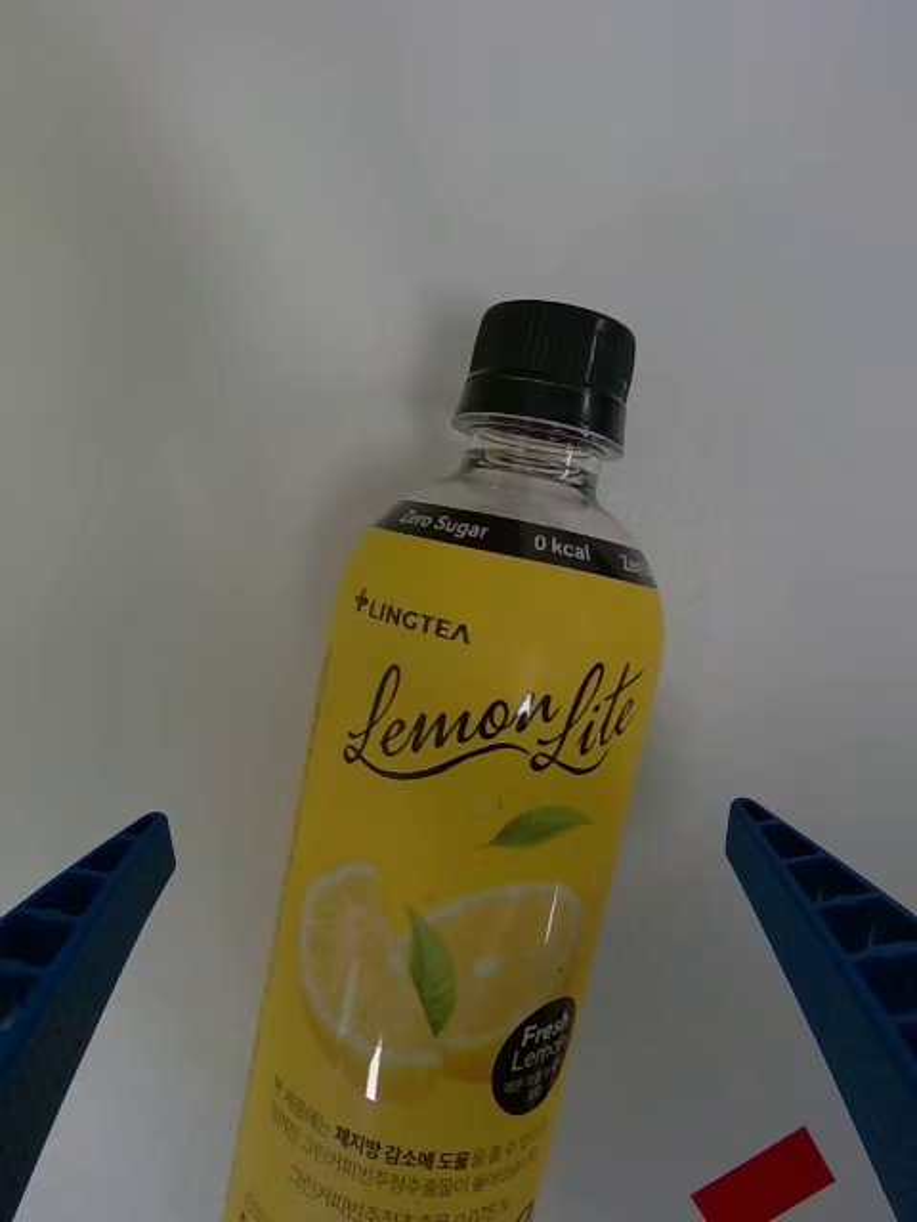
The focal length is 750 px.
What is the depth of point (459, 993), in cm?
12.2
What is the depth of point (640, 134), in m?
0.170
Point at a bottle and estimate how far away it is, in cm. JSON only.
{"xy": [482, 715], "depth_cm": 11.7}
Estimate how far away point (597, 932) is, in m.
0.136
